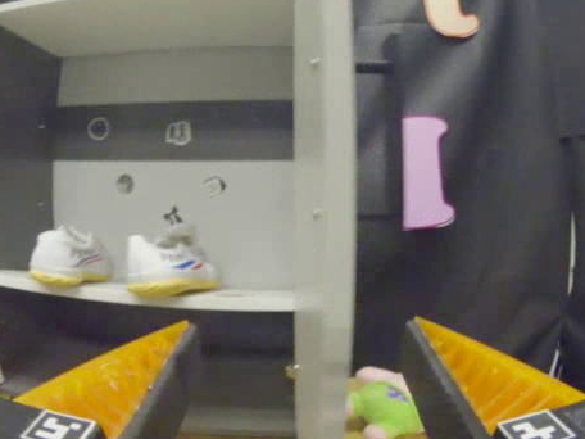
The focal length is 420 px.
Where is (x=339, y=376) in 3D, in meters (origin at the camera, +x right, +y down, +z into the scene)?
(0.025, 0.098, 0.208)

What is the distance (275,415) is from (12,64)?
0.734m

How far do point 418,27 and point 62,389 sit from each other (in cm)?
112.2

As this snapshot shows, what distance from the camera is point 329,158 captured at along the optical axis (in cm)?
19.9

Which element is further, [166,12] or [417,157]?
[417,157]

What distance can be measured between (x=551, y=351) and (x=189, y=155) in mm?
1175

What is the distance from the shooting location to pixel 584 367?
2.884 feet

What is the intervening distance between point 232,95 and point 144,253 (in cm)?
40.8

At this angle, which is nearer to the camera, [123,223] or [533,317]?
[123,223]

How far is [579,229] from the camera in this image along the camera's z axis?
36.05 inches

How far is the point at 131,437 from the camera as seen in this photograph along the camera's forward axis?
0.270 feet

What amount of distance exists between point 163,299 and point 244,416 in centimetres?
21.7

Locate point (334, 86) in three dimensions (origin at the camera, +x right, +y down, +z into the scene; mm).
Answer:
(21, -75, 194)

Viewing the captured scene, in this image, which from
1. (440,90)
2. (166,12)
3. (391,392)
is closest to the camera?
(166,12)

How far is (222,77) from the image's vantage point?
27.93 inches

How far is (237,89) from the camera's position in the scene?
71.2 centimetres

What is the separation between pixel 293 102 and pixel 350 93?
54.6cm

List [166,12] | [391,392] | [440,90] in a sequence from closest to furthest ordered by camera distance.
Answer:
[166,12], [391,392], [440,90]

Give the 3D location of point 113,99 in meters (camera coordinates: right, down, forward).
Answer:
(-0.349, -0.254, 0.709)

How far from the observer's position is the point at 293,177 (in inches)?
28.78

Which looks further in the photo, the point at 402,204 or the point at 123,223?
the point at 402,204

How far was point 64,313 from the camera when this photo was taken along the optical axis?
711 millimetres

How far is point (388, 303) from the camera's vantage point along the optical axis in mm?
996
